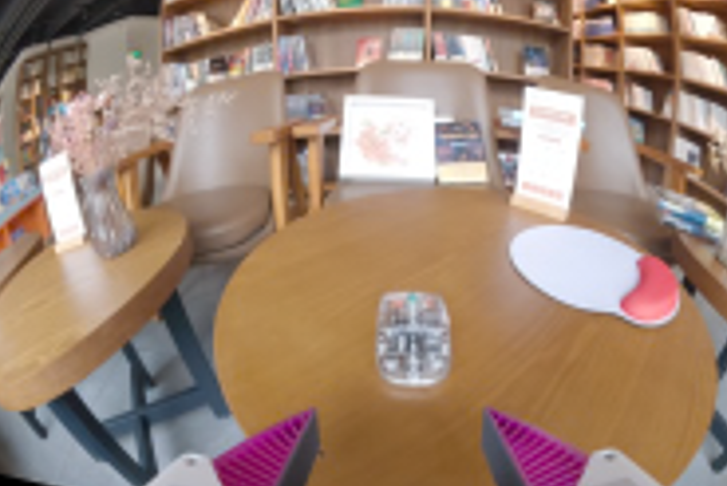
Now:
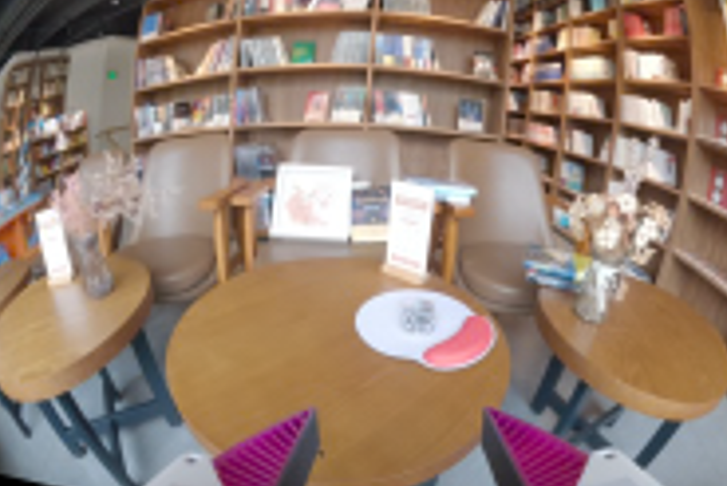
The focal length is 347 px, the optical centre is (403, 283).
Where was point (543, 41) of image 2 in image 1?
out of view
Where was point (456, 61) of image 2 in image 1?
[515, 6]
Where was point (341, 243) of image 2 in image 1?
[427, 184]
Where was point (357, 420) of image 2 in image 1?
[586, 415]
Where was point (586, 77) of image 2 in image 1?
[641, 32]
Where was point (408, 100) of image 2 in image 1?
[471, 44]
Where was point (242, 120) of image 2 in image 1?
[288, 69]
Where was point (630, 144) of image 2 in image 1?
[692, 100]
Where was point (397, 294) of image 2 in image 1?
[544, 229]
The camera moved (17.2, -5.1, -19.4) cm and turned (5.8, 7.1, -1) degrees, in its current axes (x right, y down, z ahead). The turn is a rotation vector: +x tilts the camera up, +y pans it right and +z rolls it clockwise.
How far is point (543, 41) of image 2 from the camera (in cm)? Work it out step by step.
Match in image 1: out of view, so can't triangulate
Depth ≈ 294.9 cm
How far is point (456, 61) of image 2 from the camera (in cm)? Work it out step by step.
Match in image 1: (515, 6)
Lens distortion: too large to triangulate
Depth ≈ 210.1 cm
